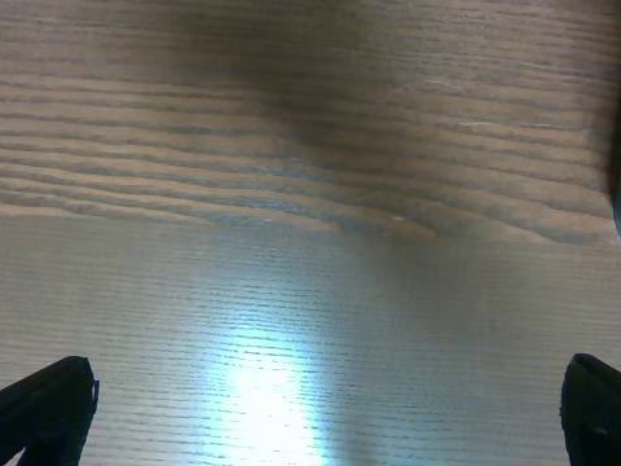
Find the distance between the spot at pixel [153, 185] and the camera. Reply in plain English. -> Depth: 24.8 cm.
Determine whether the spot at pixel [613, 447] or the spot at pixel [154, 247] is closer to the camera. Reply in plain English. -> The spot at pixel [613, 447] is nearer the lens.
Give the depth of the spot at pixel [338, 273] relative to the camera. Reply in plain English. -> 26.2 cm from the camera.
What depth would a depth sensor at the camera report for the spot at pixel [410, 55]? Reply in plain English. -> It's roughly 25.4 cm from the lens.
